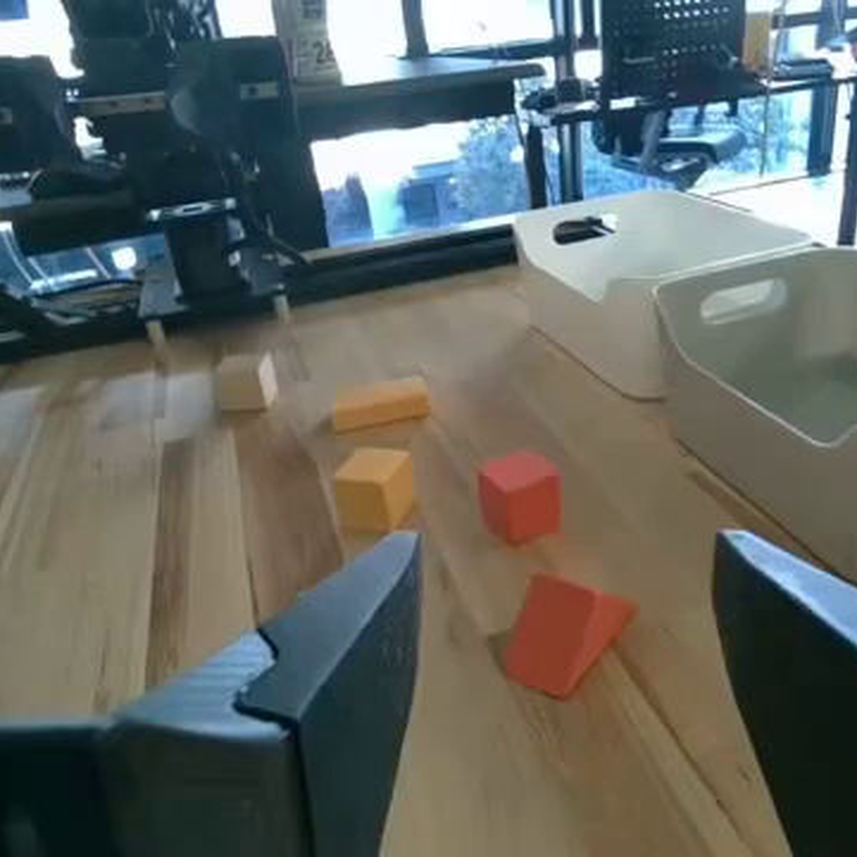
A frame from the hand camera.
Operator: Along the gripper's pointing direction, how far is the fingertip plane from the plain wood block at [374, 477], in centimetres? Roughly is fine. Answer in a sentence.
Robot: Looking down the gripper's axis, the fingertips are behind the plain wood block at [374, 477] by 24 cm.
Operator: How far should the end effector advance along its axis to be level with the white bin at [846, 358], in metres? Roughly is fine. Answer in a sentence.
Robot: To be level with the white bin at [846, 358], the gripper must still advance 0.36 m.
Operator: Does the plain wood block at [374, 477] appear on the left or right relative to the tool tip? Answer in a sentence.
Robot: To line up with the plain wood block at [374, 477], the gripper must shift left.
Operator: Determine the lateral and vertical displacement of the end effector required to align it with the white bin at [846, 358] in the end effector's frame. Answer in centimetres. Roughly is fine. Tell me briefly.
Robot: Move 20 cm to the right and 7 cm down.
